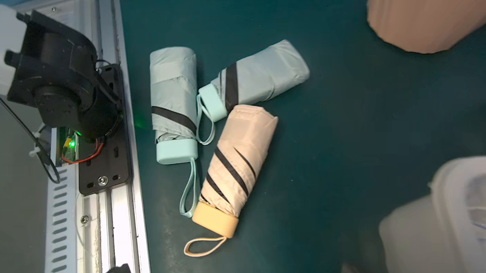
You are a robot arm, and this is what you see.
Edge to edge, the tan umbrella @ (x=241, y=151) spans 5.8 cm.
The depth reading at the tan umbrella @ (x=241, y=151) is 28.5 cm.
